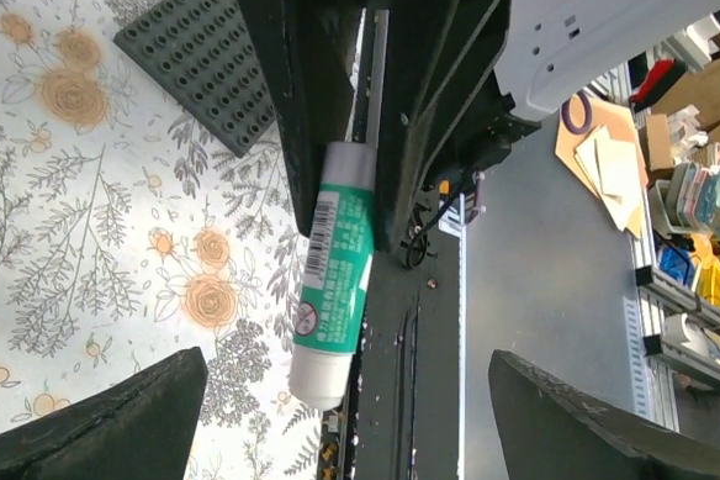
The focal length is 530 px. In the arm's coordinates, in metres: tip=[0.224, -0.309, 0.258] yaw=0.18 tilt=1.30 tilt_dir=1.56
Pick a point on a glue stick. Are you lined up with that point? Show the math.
Glue stick: pixel (335, 277)
Spot straight below the gripper: (330, 367)
Gap right in the image ≈ -0.005 m
Gap up in the image ≈ 0.023 m
Image right, in the arm's axes = (cos(yaw), sin(yaw)) = (cos(0.18), sin(0.18)) = (0.984, 0.179)
Image up, in the arm's axes = (-sin(yaw), cos(yaw)) = (-0.179, 0.984)
Move = gap right × image right + gap up × image up = -0.005 × (0.984, 0.179) + 0.023 × (-0.179, 0.984) = (-0.009, 0.022) m
Goal = tip + move = (0.224, -0.309) + (-0.009, 0.022) = (0.215, -0.287) m
Distance to move = √((-0.009)² + 0.022²) = 0.024 m
Lined up (within 0.02 m)? 0.024 ≥ 0.02, so no
